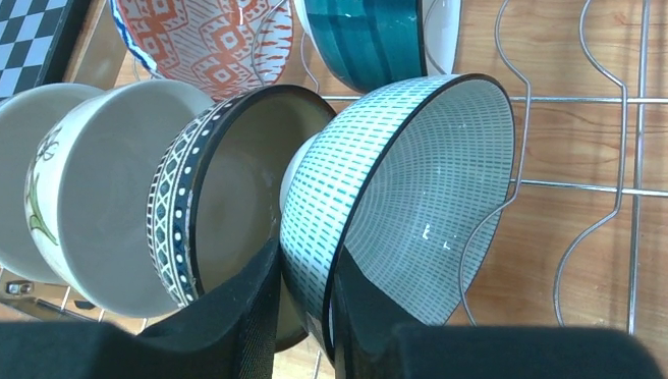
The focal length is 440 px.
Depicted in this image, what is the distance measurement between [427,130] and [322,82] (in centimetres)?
15.8

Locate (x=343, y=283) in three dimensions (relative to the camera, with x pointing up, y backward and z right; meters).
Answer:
(-0.023, -0.106, 0.002)

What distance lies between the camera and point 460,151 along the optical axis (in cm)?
18.5

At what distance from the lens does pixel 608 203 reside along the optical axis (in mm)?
218

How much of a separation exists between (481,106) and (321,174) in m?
0.077

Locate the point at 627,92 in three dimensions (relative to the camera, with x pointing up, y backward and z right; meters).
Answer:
(0.050, -0.227, 0.151)

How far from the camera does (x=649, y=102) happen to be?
0.737 ft

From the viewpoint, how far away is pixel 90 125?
17.4cm

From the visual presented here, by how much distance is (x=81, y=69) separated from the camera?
0.313m

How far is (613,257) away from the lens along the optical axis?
0.210 metres

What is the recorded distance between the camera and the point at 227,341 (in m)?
0.074

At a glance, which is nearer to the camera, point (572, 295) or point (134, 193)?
point (134, 193)

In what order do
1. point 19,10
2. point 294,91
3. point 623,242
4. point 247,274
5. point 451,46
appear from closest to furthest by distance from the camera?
point 247,274, point 294,91, point 623,242, point 451,46, point 19,10

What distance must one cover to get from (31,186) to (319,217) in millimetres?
136

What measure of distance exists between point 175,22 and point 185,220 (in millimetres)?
190

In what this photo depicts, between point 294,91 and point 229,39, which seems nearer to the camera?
point 294,91

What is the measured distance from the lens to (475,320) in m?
0.225

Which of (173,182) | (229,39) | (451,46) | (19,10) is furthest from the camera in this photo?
(19,10)

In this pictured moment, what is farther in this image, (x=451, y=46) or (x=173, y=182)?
(x=451, y=46)

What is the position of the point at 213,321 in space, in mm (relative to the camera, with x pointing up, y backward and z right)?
(-24, -80, -22)

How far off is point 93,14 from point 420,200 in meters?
0.463

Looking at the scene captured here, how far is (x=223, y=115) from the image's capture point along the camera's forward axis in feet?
0.495

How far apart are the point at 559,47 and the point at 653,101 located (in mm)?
58
